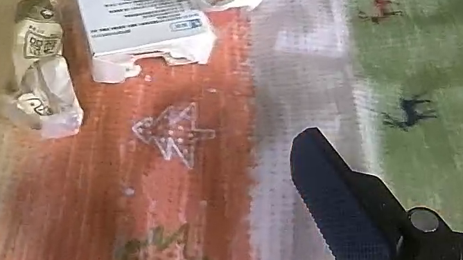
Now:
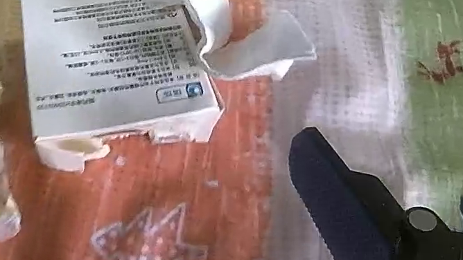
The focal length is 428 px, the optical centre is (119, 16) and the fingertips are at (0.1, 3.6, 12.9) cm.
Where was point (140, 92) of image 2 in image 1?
[160, 25]
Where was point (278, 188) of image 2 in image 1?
[259, 91]
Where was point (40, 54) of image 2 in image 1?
[89, 6]
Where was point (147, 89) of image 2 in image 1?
[164, 23]
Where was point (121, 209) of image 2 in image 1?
[151, 109]
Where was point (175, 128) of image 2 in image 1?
[184, 50]
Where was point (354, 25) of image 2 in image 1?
out of view
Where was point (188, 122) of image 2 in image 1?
[193, 44]
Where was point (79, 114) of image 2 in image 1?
[121, 39]
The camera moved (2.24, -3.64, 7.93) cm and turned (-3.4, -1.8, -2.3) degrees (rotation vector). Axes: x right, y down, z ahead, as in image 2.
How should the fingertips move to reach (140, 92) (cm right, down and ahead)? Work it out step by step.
In image 1: (160, 25)
Lens distortion: small
Corrected for the turn = (160, 25) rotated by (3.4, 1.8, 2.3) degrees = (174, 2)
Disparity in y = 2 - 92 = -90 px
Pixels from centre = 2 - 16 = -14 px
Depth = (focal length * move down - pixels from centre * move ahead) / disparity = (428 * (-3.64) - (-14) * 7.93) / (-90) = (-1557.92 - (-111.02)) / (-90) = -1446.9 / (-90) = 16.1 cm
Right of the camera = (x - centre x) * depth / focal length = (140 - 119) * 16.1 / 428 = 0.8 cm
Down from the camera = (y - centre y) * depth / focal length = (92 - 16) * 16.1 / 428 = 2.9 cm
Offset = (right, down, depth) - fingertips = (0.8, 2.9, 16.1) - (0.1, 3.6, 12.9) = (0.7, -0.7, 3.2) cm
Between the fingers? no
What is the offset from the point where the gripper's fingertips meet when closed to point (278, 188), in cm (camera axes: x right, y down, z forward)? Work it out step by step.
In image 1: (259, 91)
Lens distortion: too large to triangulate
Estimated depth ≈ 15.0 cm
Right of the camera ≈ 6.3 cm
Down from the camera ≈ 6.8 cm
Offset = (right, down, depth) - fingertips = (6.3, 6.8, 15.0) - (0.1, 3.6, 12.9) = (6.2, 3.2, 2.1) cm
Between the fingers? no
